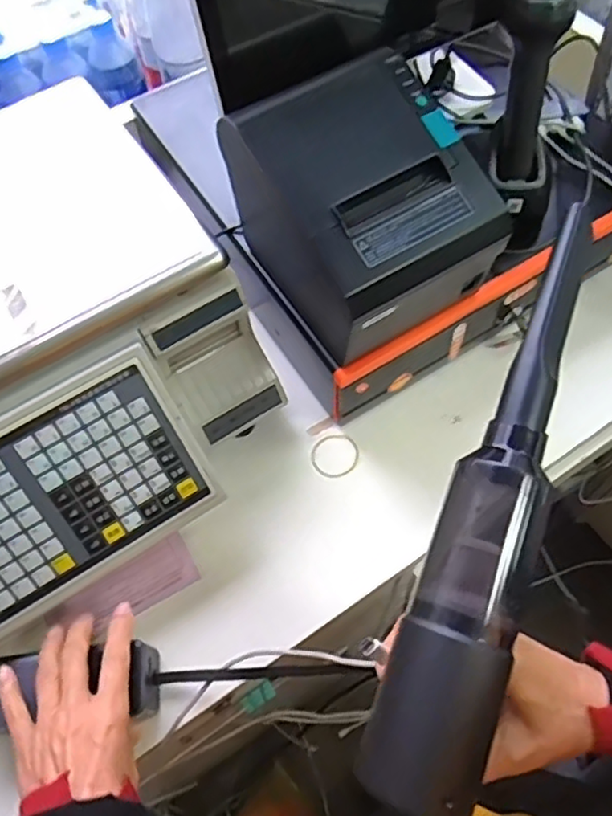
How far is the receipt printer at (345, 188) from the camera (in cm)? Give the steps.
Endpoints: (289, 90), (436, 313)
Real size ≈ 21.5 cm
Size in the image = √((436 − 289)² + (313 − 90)²) = 267 px
Focal length ≈ 630 px
Distance from the camera = focal length × real size / size in the image = 630 × 21.5 / 267 = 50.7 cm
